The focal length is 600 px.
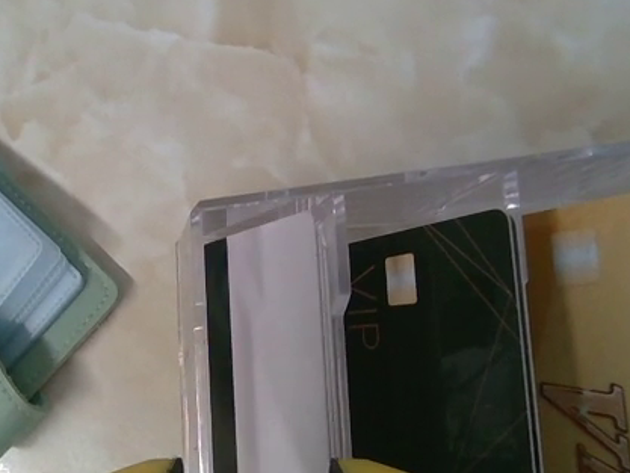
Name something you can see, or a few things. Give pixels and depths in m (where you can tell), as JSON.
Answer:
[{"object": "white striped card", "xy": [269, 349], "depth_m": 0.135}, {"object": "black card", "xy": [434, 349], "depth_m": 0.121}, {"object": "clear box", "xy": [434, 191]}]

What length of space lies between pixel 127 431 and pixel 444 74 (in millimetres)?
142

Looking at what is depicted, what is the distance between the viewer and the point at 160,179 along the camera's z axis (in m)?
0.184

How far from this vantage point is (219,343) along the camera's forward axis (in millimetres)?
154

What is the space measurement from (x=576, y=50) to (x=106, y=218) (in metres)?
0.148

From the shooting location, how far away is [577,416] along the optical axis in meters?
0.116

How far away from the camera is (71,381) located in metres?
0.175

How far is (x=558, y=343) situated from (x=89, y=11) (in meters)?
0.173

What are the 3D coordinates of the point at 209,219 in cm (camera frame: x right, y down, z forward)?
(-3.2, -0.5, 17.6)

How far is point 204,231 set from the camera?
175 mm

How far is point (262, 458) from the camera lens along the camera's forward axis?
0.134 meters

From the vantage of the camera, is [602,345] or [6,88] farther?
[6,88]

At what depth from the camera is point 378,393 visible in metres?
0.128

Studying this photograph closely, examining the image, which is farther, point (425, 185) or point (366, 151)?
point (366, 151)

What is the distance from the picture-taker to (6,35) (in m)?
0.197

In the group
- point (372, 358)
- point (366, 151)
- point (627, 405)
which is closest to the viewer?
point (627, 405)

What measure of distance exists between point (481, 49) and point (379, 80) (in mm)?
30

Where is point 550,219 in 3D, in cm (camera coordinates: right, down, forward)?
(4.4, -0.3, 11.7)
